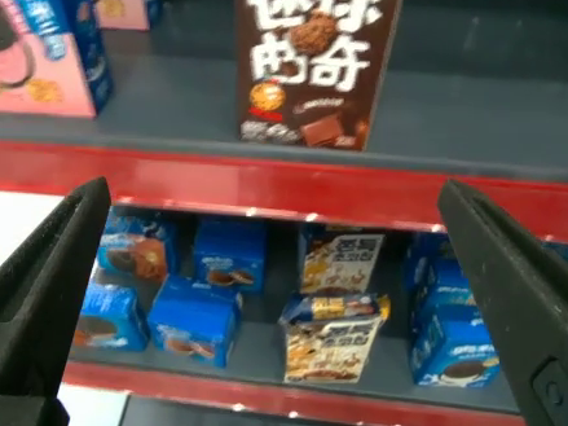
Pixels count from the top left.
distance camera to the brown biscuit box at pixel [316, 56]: 25.1 centimeters
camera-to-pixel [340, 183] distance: 28.9 centimeters
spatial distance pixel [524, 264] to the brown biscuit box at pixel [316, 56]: 18.8 centimeters
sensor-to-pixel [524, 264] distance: 9.9 centimeters
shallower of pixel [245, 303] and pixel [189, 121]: pixel [189, 121]
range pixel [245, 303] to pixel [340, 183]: 39.6 centimeters
